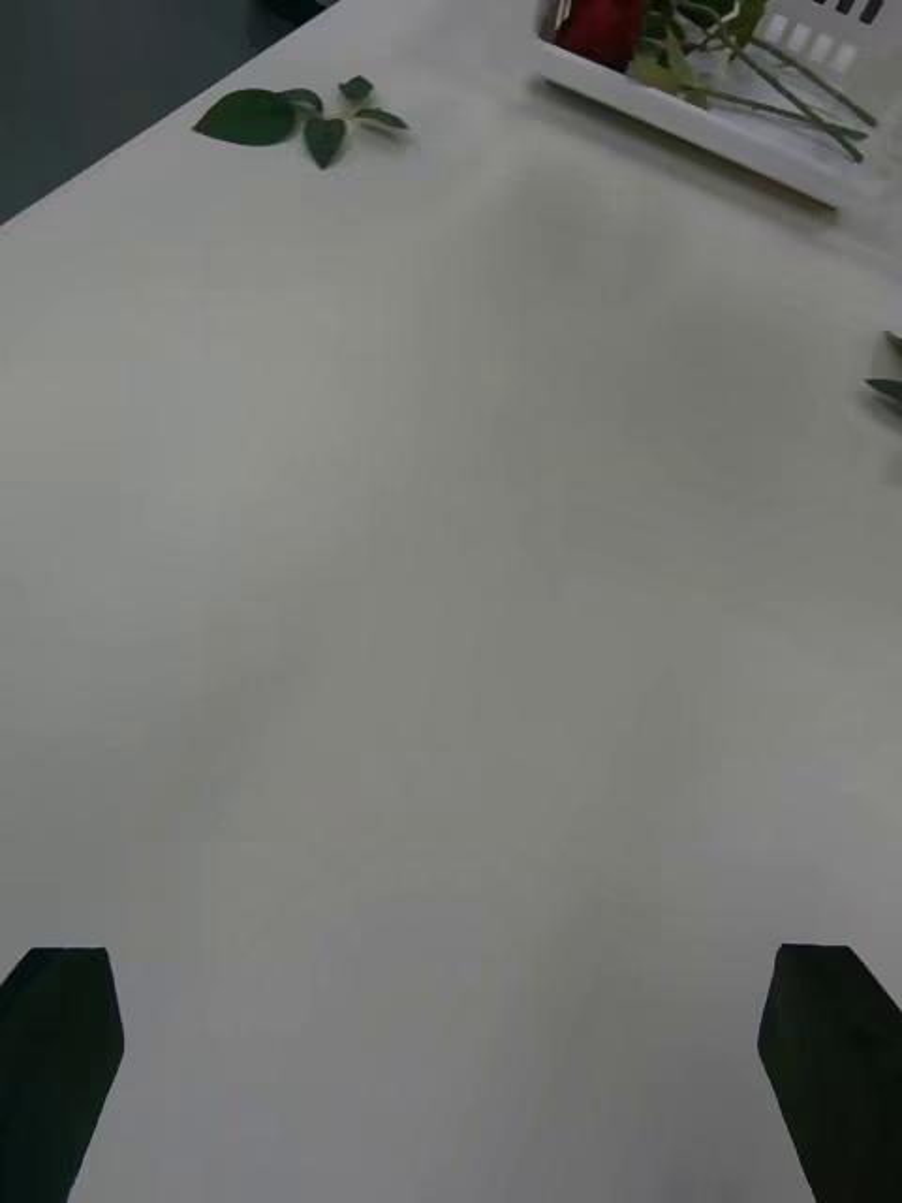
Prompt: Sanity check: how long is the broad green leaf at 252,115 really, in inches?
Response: 2.6 inches.

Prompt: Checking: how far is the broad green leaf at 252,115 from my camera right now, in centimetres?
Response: 55.0 centimetres.

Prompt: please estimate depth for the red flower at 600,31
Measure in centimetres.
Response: 63.8 centimetres.

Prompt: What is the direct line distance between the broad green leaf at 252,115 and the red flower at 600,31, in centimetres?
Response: 32.3 centimetres.

